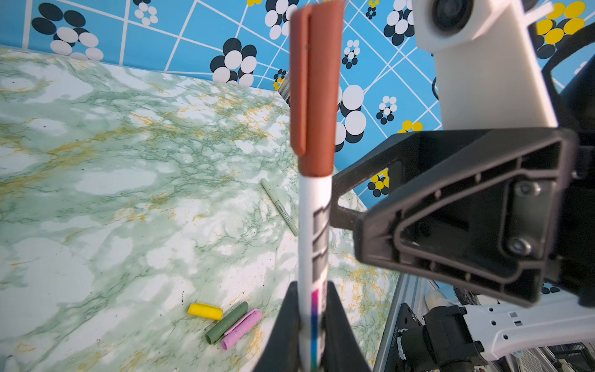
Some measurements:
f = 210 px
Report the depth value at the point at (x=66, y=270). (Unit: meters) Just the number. 0.214
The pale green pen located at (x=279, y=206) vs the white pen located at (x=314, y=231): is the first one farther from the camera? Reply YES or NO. YES.
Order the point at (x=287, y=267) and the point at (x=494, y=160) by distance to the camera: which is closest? point at (x=494, y=160)
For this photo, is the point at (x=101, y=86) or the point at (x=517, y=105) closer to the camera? point at (x=517, y=105)
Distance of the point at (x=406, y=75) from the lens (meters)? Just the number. 0.625
